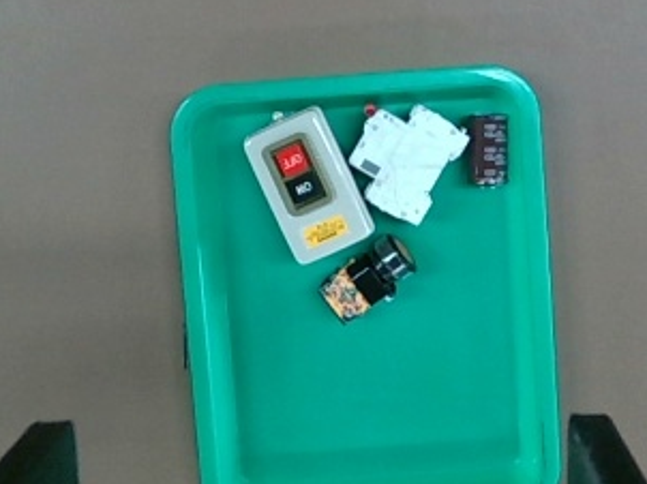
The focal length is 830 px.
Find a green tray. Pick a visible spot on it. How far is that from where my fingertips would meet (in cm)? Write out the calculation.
Where the fingertips would meet: pixel (327, 434), depth ≈ 16.4 cm
Green tray: pixel (373, 452), depth ≈ 63.2 cm
Ahead = object depth - fingertip depth = 63.2 - 16.4 = 46.8 cm
Right of the fingertips ≈ 0.6 cm
Down from the fingertips ≈ 19.1 cm
Total distance = sqrt(ahead^2 + right^2 + down^2) = sqrt(46.8^2 + 0.6^2 + 19.1^2) = 50.6 cm
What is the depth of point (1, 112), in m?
0.617
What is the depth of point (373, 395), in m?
0.629
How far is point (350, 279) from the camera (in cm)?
59.8
